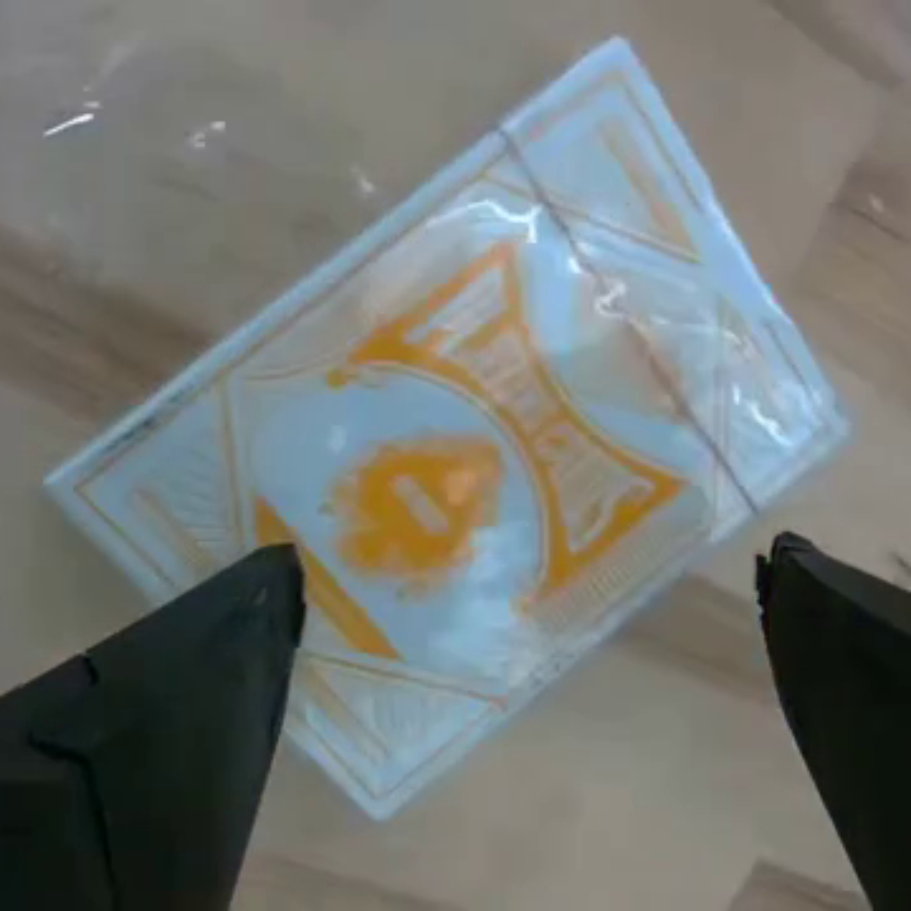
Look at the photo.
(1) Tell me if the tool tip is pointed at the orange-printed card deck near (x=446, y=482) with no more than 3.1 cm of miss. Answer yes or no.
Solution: yes
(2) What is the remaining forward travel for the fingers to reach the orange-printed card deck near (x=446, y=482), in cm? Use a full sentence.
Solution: Depth-wise, along the approach, the orange-printed card deck near (x=446, y=482) lies in front of the fingers by 1.1 cm.
